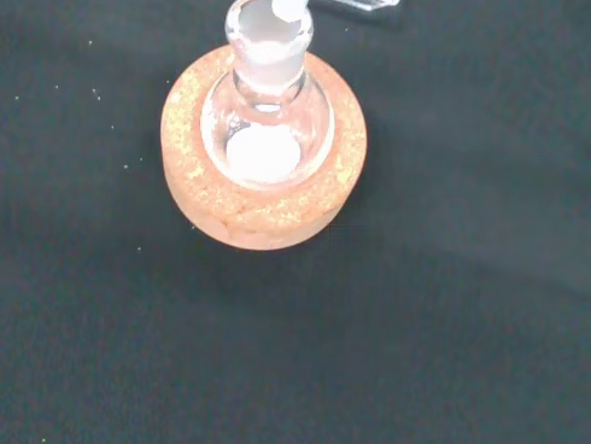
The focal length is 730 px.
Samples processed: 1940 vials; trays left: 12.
Find the distance between the point at [132, 196] and the camera. Measure in inches.
Answer: 11.7
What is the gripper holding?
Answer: No gripper is clearly visible
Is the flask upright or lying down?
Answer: Upright
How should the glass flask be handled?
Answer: Hold it gently by the neck and keep it upright so it doesn't break or spill.
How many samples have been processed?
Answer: 1940 vials
